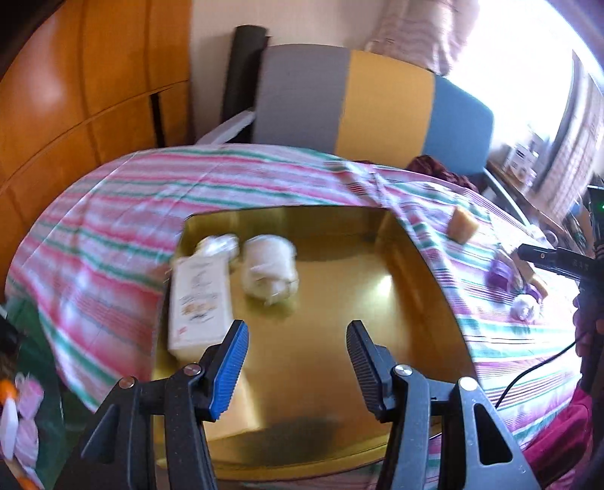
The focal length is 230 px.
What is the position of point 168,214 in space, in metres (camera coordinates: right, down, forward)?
(-0.213, -0.080, 0.338)

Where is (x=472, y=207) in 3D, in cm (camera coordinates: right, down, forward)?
(42.3, -13.4, 43.1)

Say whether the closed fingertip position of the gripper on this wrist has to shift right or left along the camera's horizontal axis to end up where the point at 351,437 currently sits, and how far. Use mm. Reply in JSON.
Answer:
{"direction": "right", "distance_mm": 49}

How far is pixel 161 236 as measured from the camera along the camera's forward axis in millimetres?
305

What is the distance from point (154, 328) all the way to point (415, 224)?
1.371 feet

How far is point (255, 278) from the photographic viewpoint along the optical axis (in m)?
0.229

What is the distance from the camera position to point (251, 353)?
0.690ft

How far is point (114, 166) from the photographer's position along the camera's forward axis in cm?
46.7

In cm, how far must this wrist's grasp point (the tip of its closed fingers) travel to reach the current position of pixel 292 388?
10.1

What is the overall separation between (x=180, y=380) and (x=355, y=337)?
7.5 cm

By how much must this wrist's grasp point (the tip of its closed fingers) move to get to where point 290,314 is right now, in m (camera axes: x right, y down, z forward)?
(-0.006, 0.021, 0.112)

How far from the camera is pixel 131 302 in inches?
8.91

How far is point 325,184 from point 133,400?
0.427m

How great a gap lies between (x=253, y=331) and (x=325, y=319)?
0.076 meters

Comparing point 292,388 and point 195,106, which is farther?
point 195,106

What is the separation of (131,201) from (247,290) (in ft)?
1.100

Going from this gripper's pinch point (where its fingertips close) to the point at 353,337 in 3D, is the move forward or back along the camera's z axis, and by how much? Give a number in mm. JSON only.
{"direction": "back", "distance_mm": 28}

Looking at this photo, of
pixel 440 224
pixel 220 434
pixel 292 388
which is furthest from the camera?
pixel 440 224

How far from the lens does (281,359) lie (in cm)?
20.9

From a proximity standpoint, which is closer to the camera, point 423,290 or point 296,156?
point 423,290

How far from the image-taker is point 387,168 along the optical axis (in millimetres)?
561

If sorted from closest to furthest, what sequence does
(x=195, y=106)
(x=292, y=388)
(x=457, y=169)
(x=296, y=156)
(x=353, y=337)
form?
(x=353, y=337) < (x=292, y=388) < (x=296, y=156) < (x=457, y=169) < (x=195, y=106)

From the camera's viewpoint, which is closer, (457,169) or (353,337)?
(353,337)

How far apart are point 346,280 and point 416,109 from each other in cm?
91.1

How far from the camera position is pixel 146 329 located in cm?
20.9

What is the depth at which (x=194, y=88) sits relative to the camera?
3.191ft

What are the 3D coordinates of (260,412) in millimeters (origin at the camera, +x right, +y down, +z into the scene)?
(-32, 134, 173)
